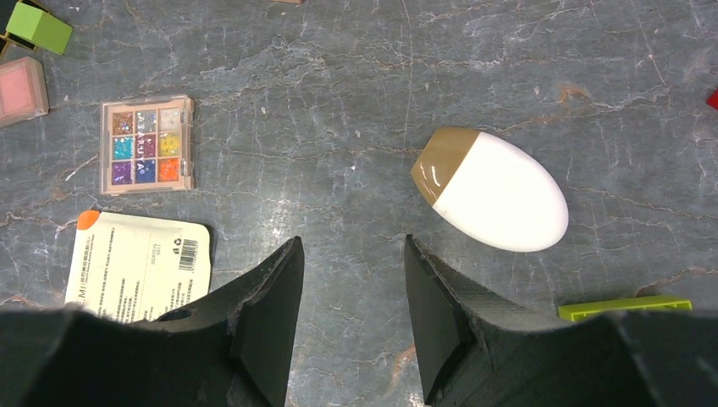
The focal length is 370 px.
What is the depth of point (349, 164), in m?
0.257
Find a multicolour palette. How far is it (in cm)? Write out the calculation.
Location: (146, 163)
Opposite edges: (146, 98), (146, 191)
Span in pixels = 191 − 98 = 93 px
Actual span ≈ 7.2 cm
Distance from the camera = focal length × actual span / span in pixels = 370 × 7.2 / 93 = 28.6 cm
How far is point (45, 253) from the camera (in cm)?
28.6
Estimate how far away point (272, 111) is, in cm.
26.8
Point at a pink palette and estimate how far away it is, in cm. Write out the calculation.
Location: (23, 93)
Opposite edges: (24, 58), (24, 119)
Span in pixels = 119 − 58 = 61 px
Actual span ≈ 4.9 cm
Distance from the camera = focal length × actual span / span in pixels = 370 × 4.9 / 61 = 29.7 cm
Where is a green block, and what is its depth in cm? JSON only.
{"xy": [33, 25], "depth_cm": 27.4}
